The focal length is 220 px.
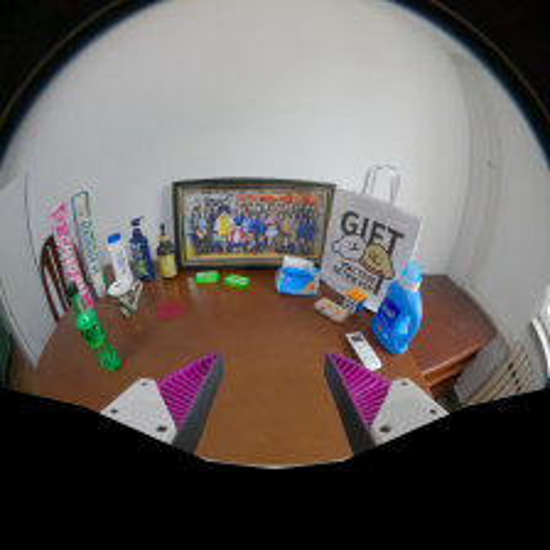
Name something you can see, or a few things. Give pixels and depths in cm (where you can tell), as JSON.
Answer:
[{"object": "white paper gift bag", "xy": [374, 241], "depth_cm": 60.2}, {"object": "slim green bottle", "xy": [92, 327]}, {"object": "framed photograph", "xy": [251, 219], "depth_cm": 78.4}, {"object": "blue bottle", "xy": [403, 308], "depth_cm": 47.0}, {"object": "glossy brown wooden tabletop", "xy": [259, 344], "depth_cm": 53.5}]

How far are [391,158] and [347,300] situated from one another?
0.680m

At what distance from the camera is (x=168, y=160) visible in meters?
0.672

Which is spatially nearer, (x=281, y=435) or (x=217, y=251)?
(x=281, y=435)

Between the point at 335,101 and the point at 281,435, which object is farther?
the point at 335,101

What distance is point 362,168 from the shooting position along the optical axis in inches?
30.67

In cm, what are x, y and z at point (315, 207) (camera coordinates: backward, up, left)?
(-79.9, 26.0, -15.6)

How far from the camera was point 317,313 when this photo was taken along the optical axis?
658mm

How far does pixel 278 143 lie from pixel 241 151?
14.1 cm

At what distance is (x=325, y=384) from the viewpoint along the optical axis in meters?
0.439

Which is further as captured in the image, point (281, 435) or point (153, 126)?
point (153, 126)

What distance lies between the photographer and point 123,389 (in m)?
0.349

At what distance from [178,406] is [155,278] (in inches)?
31.23

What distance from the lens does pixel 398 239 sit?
0.535 m

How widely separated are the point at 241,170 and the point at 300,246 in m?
0.380

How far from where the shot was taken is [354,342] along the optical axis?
0.535m

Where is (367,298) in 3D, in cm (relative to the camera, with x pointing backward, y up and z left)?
(-66.9, -8.0, -30.6)

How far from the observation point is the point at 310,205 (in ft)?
2.600
